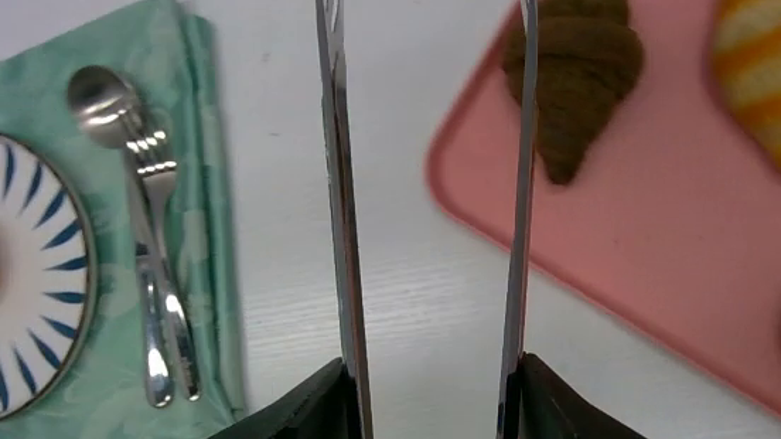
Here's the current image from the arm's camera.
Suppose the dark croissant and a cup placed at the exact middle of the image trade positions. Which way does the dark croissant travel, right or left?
Left.
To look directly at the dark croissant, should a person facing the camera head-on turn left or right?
Left.
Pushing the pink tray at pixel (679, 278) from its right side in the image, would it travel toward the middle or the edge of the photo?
The middle.
